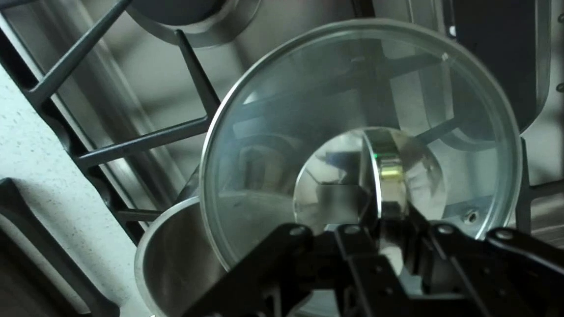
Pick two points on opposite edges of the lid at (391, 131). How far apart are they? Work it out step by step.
Actual span ≈ 16.3 cm
Opposite edges: (202, 155), (513, 116)
Span in the image = √((513 − 202)² + (155 − 116)²) = 313 px
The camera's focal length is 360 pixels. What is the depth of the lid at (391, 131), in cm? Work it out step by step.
Distance = focal length × actual span ÷ span in the image = 360 × 16.3 ÷ 313 = 18.7 cm
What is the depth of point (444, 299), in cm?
9.7
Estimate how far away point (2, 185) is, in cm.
37.0
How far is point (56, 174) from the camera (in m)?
0.377
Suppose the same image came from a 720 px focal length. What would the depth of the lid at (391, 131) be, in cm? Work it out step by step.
Distance = focal length × actual span ÷ span in the image = 720 × 16.3 ÷ 313 = 37.5 cm
